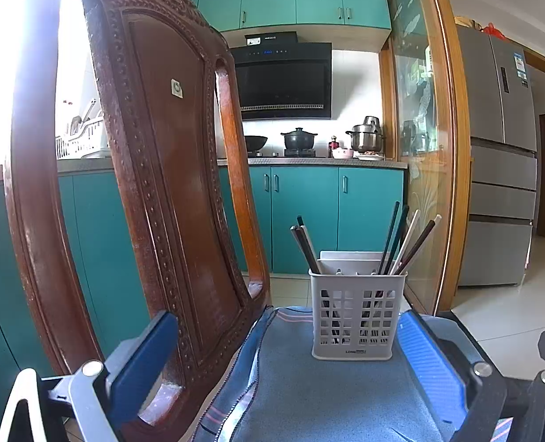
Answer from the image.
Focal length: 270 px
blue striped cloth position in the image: (325, 428)
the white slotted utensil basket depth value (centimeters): 37
